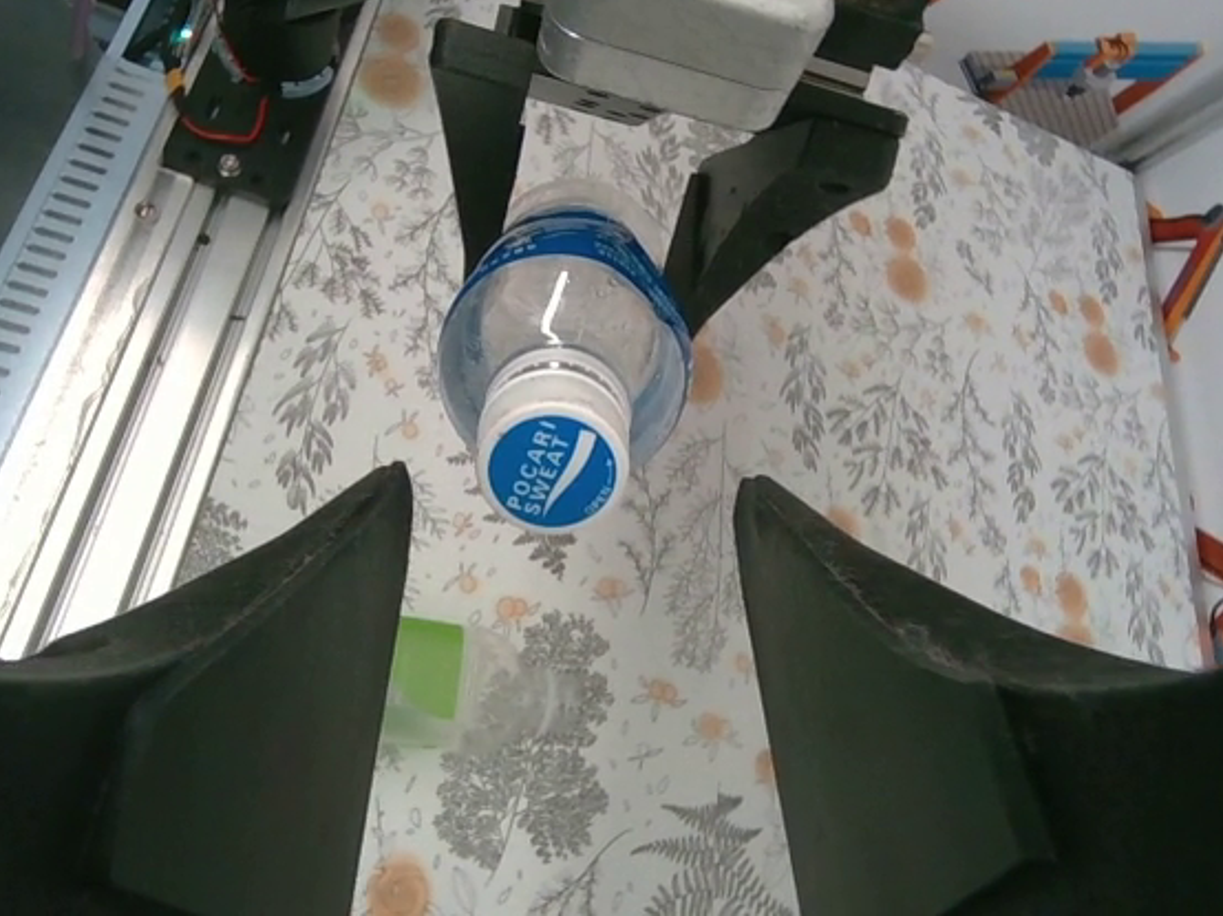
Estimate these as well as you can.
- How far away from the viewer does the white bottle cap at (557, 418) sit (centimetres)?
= 16.1
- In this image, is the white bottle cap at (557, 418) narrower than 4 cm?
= yes
